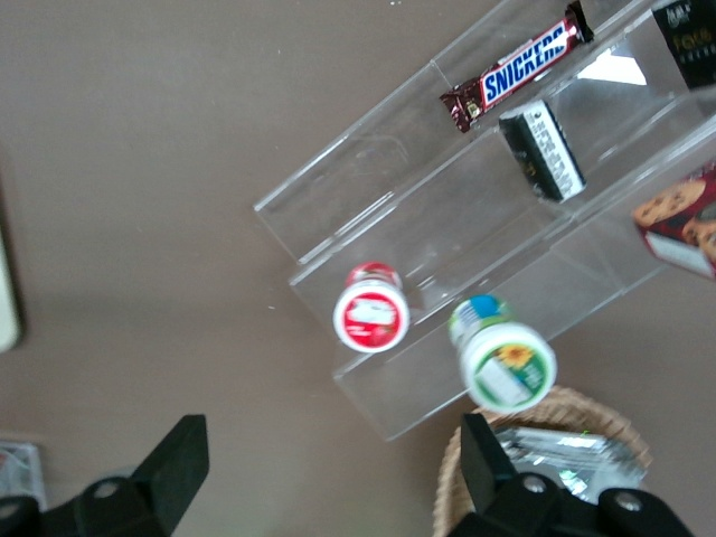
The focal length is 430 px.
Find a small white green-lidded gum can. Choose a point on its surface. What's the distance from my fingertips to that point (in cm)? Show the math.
Where the fingertips would meet: at (336, 417), depth ≈ 15.5 cm
Small white green-lidded gum can: at (508, 364), depth ≈ 26.0 cm
Ahead = object depth - fingertip depth = 26.0 - 15.5 = 10.5 cm
Right of the fingertips ≈ 9.8 cm
Down from the fingertips ≈ 0.4 cm
Straight-line distance = √(ahead² + right² + down²) = √(10.5² + 9.8² + 0.4²) = 14.4 cm
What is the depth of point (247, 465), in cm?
56.3
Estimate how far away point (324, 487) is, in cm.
56.6
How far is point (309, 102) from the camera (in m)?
0.447
